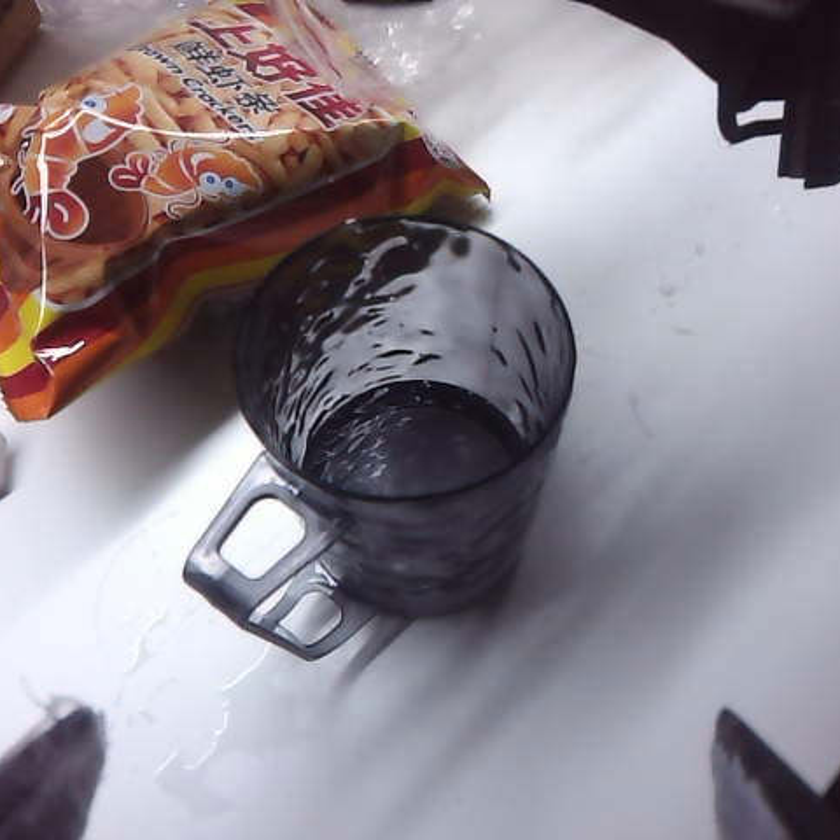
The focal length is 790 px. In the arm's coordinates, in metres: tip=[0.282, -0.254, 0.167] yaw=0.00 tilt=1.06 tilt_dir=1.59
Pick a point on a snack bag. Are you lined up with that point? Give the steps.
Snack bag: pixel (165, 167)
Where the gripper would land, going straight down: below the picture
Gap right in the picture ≈ -0.089 m
Gap up in the picture ≈ 0.174 m
Picture right, in the arm's axes = (cos(yaw), sin(yaw)) = (cos(0.00), sin(0.00)) = (1.000, 0.000)
Picture up, in the arm's axes = (-sin(yaw), cos(yaw)) = (0.000, 1.000)
Move = gap right × picture right + gap up × picture up = -0.089 × (1.000, 0.000) + 0.174 × (0.000, 1.000) = (-0.089, 0.174) m
New position = tip + move = (0.282, -0.254) + (-0.089, 0.174) = (0.193, -0.080) m
Distance to move = √((-0.089)² + 0.174²) = 0.195 m
Lined up (within 0.02 m)? 0.195 ≥ 0.02, so no
